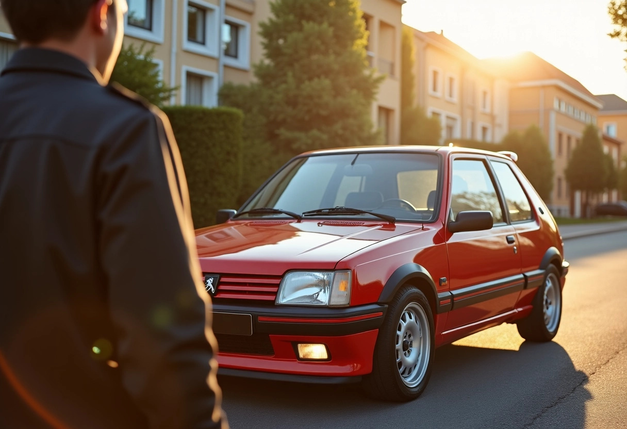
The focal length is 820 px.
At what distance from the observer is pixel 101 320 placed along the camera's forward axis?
62.1 inches

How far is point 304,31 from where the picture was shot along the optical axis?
861 inches

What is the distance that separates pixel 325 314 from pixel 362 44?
19.4 m

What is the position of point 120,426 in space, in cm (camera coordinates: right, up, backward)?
(-37, -41, -157)

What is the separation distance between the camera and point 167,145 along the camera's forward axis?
1.58 m

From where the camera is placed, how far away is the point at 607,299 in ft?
35.0

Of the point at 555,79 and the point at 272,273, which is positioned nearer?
the point at 272,273

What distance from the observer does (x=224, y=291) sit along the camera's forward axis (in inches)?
197

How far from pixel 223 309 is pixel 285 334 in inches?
16.6

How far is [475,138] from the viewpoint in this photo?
53.0 meters

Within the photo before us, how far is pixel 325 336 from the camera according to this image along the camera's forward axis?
4.75m

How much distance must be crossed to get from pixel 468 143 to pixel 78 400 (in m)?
39.2

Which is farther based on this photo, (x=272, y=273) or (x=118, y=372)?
(x=272, y=273)

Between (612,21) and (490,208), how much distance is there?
524 inches

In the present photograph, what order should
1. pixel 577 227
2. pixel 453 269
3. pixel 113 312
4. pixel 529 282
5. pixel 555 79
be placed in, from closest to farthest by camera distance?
pixel 113 312 < pixel 453 269 < pixel 529 282 < pixel 577 227 < pixel 555 79

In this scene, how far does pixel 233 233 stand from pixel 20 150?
4449 mm

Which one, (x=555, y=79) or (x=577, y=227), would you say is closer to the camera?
(x=577, y=227)

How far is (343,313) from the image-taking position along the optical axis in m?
4.79

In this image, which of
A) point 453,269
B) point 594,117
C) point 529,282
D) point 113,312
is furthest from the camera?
point 594,117

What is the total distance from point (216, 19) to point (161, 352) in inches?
990

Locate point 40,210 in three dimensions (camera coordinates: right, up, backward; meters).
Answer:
(-0.50, 0.01, -1.50)

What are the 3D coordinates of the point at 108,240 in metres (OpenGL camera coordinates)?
(-0.38, -0.05, -1.50)

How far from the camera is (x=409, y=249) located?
5.40m
